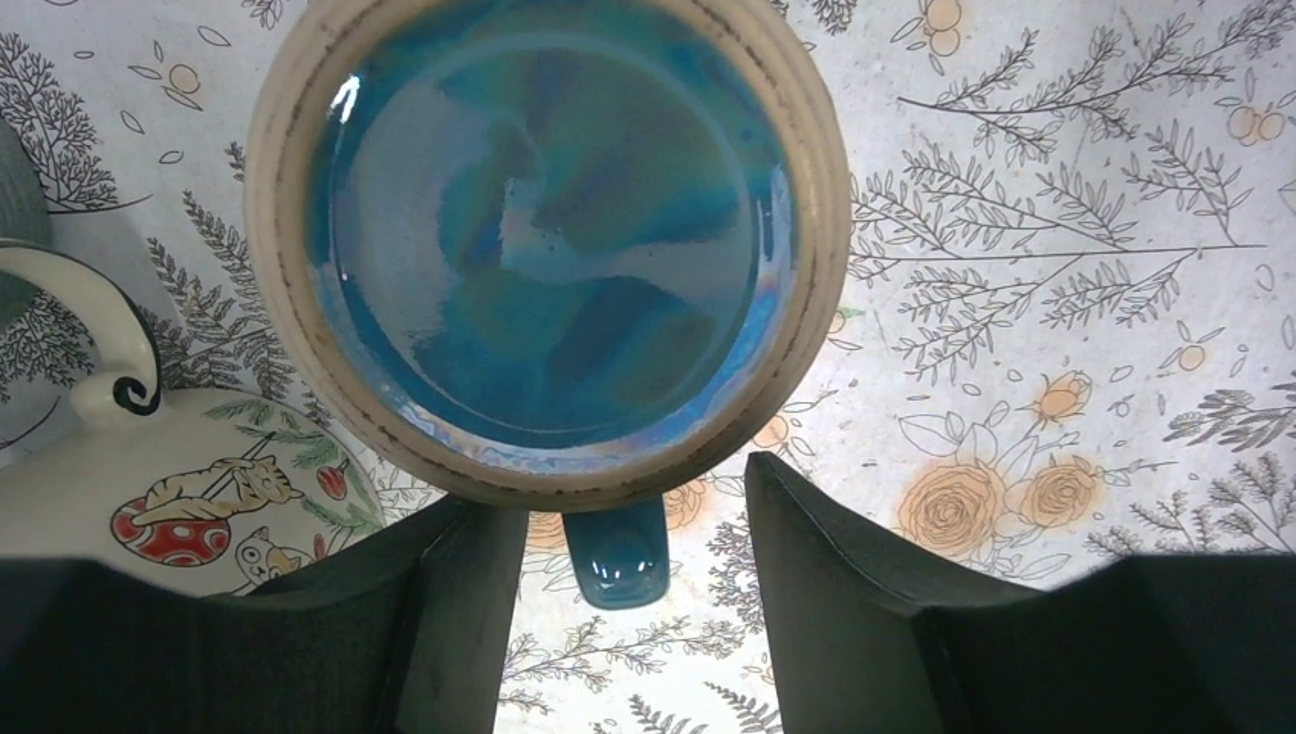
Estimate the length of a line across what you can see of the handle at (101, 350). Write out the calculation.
Real size ≈ 4.5 cm
Endpoints: (48, 251), (137, 417)
Size in the image = sqrt((137 - 48)^2 + (417 - 251)^2) = 188 px
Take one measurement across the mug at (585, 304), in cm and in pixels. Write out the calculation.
Real size ≈ 7.9 cm
Endpoints: (268, 304), (836, 304)
Size in the image = 836 - 268 = 568 px
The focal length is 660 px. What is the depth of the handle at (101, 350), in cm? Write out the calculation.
Depth = focal length * real size / size in the image = 660 * 4.5 / 188 = 15.8 cm
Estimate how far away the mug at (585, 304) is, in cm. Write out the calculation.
Depth = focal length * real size / size in the image = 660 * 7.9 / 568 = 9.2 cm
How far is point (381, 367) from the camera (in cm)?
9.1
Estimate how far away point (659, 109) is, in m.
0.085
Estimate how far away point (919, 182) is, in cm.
20.1
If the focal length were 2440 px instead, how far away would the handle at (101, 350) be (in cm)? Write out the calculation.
Depth = focal length * real size / size in the image = 2440 * 4.5 / 188 = 58.4 cm
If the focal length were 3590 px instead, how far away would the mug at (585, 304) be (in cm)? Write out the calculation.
Depth = focal length * real size / size in the image = 3590 * 7.9 / 568 = 49.9 cm
